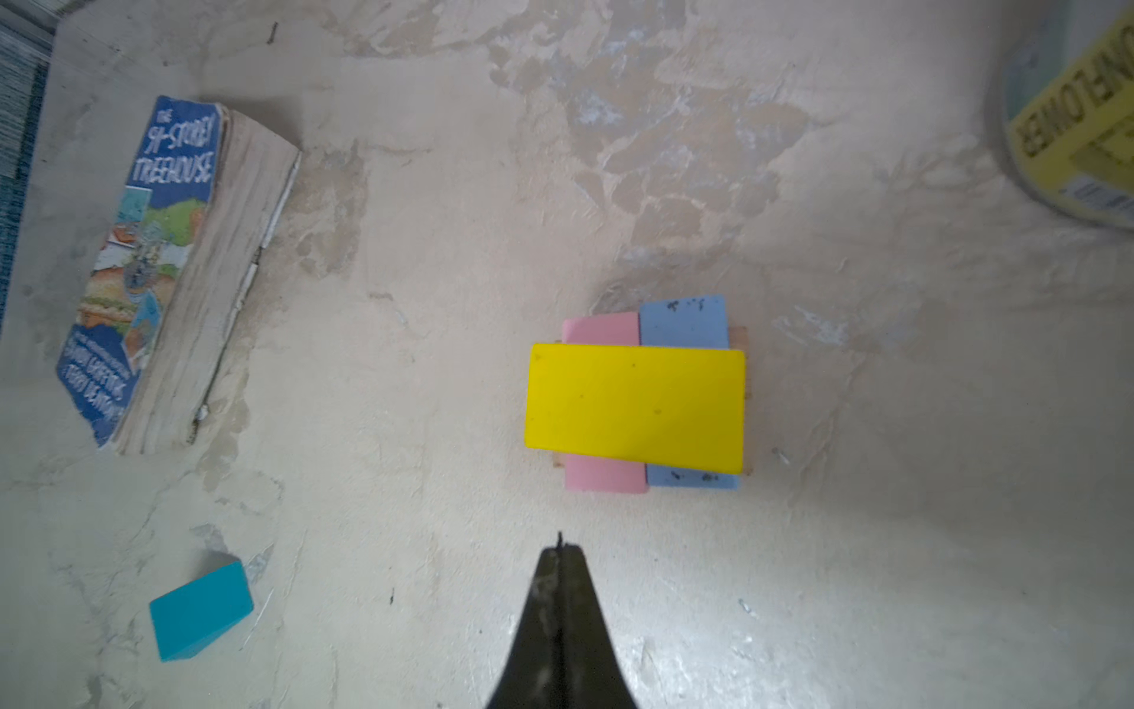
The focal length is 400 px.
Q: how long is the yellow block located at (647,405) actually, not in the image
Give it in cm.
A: 5.9 cm
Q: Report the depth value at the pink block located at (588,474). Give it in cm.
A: 14.1 cm
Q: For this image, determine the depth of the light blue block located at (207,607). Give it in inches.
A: 8.6 in
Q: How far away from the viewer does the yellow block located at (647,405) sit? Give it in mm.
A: 109 mm
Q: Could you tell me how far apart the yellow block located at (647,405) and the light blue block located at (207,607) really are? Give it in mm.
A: 271 mm
